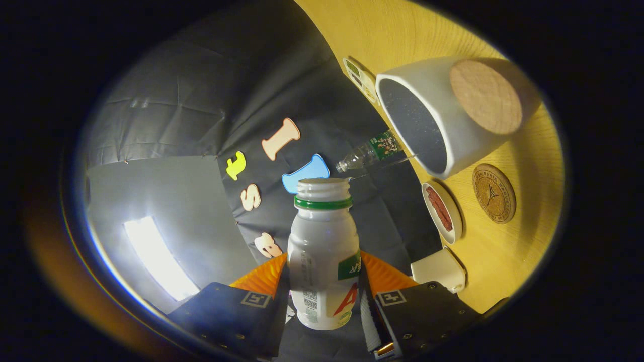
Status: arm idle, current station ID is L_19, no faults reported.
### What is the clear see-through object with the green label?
It's a clear plastic bottle.

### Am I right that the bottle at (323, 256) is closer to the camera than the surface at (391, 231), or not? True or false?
true

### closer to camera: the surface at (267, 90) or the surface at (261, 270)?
the surface at (261, 270)

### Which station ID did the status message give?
The station ID is L_19.

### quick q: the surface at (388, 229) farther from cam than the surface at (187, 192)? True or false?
false

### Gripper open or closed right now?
It's partly closed, with its fingers around the white bottle.

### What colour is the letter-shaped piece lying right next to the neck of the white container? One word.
Blue

